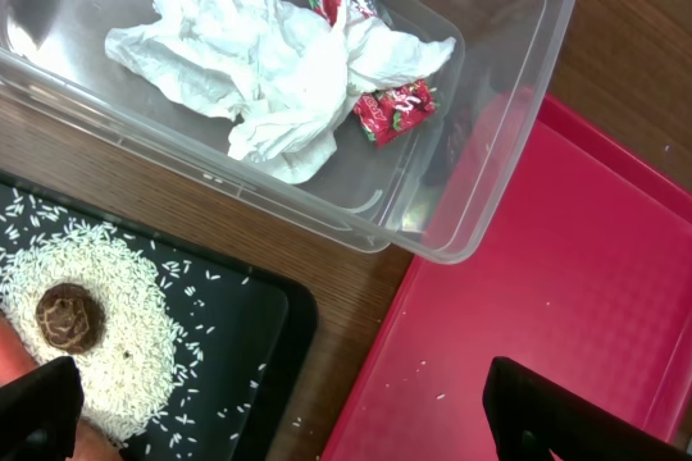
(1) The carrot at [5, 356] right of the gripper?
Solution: No
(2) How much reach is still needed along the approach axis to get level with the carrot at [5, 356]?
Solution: 11.6 cm
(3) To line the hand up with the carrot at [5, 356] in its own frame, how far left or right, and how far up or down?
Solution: 16.6 cm left / 10.2 cm down
